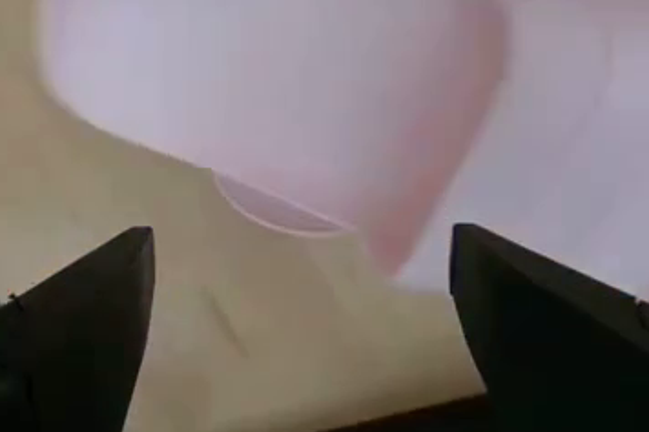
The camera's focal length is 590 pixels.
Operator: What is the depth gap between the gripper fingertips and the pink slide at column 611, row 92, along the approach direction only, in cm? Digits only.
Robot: 4.3
